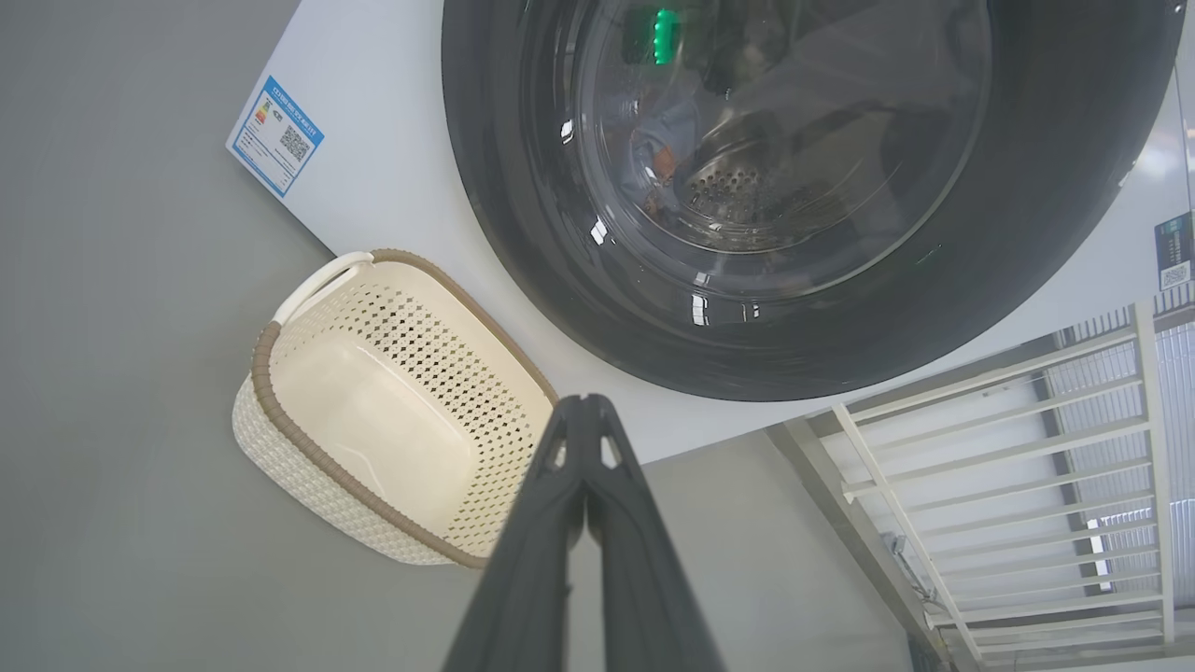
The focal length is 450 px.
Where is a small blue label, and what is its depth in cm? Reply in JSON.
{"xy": [280, 138], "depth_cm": 42.6}
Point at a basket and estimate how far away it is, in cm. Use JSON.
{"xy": [396, 399], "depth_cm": 51.4}
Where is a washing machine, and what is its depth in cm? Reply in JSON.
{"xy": [960, 147], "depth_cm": 30.2}
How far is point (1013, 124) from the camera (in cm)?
27.9
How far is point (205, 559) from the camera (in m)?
0.324
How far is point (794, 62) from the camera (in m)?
0.323
